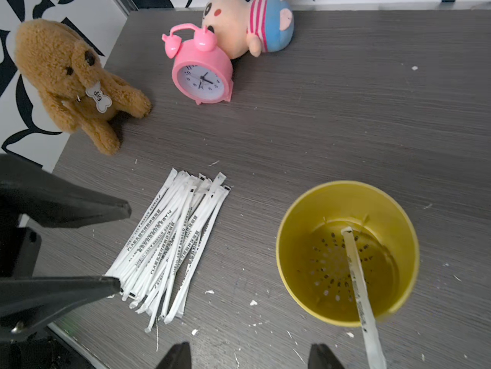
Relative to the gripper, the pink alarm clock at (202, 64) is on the left.
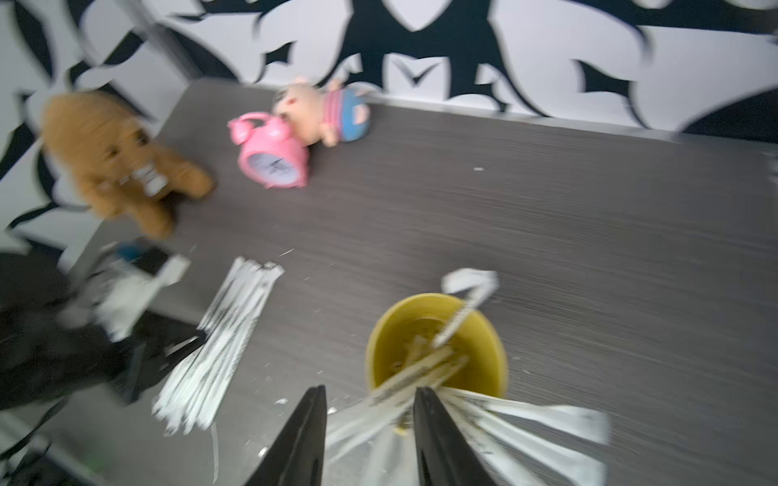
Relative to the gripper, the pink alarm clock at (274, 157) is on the left.
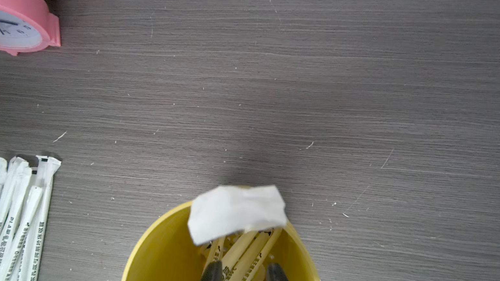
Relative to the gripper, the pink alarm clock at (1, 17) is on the left.
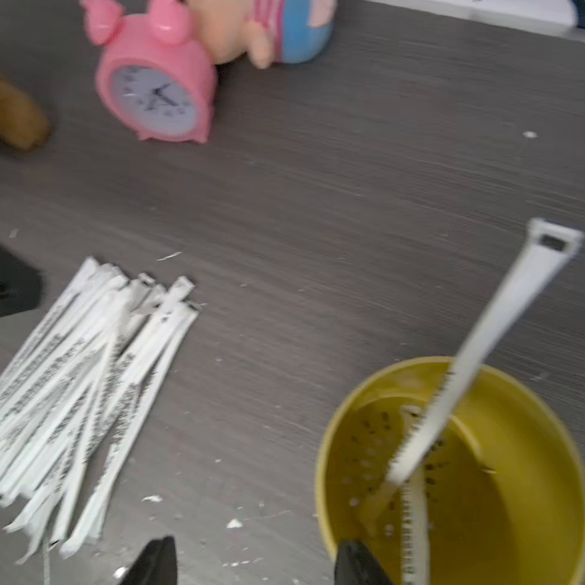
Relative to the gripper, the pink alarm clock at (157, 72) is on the left.
